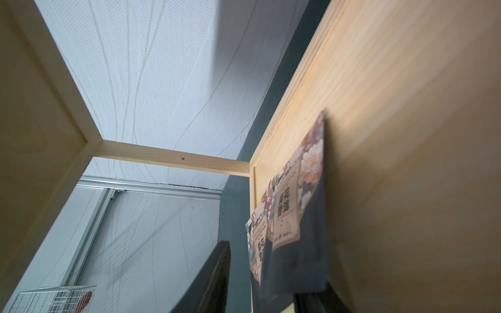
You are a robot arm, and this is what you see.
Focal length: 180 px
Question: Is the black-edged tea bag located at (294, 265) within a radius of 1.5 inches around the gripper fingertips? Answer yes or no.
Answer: Yes.

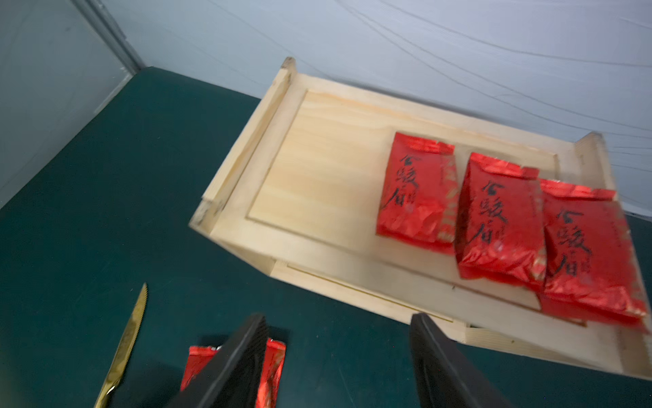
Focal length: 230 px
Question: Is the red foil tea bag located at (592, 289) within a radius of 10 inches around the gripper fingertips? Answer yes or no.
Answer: Yes.

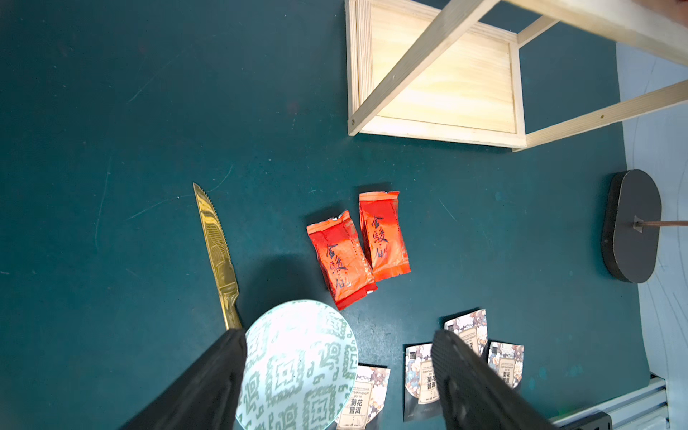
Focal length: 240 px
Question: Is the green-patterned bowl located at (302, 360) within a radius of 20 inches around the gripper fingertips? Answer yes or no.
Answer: Yes.

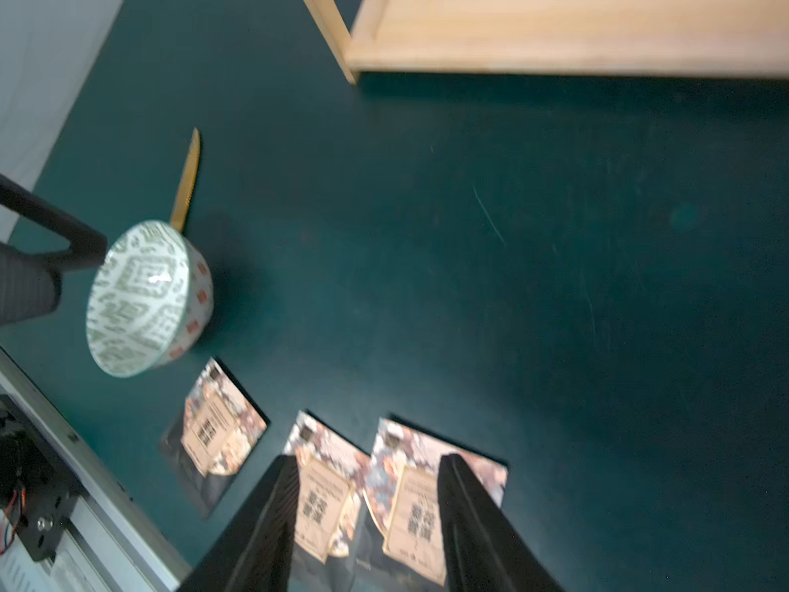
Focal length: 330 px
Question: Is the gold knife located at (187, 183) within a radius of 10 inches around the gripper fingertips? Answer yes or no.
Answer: No.

